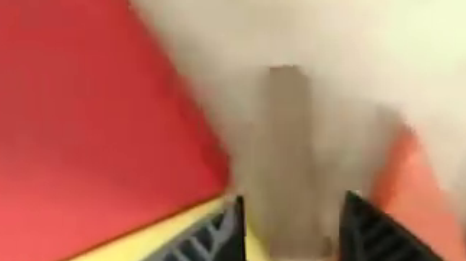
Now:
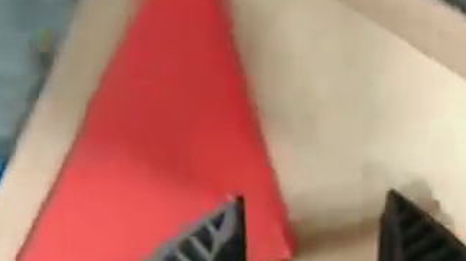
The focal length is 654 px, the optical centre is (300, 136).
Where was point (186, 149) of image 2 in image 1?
[89, 107]
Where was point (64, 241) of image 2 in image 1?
out of view
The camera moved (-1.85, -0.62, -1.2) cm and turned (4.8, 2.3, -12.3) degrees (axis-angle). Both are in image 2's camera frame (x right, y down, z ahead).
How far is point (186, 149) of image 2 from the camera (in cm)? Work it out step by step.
Same point in image 1: (89, 107)
Lens distortion: small
With the camera's turn undone = (89, 107) rotated by (-4.8, -2.3, 12.3) degrees = (66, 114)
Parallax in x = 66 - 186 = -120 px
Pixels from centre = 66 - 300 = -234 px
Depth = (focal length * move right - pixels from centre * move ahead) / parallax = (654 * (-1.85) - (-234) * (-1.2)) / (-120) = (-1209.9 - 280.8) / (-120) = -1490.7 / (-120) = 12.4 cm
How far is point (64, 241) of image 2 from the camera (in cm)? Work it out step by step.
Same point in image 1: out of view, so can't triangulate
Depth: about 13.4 cm
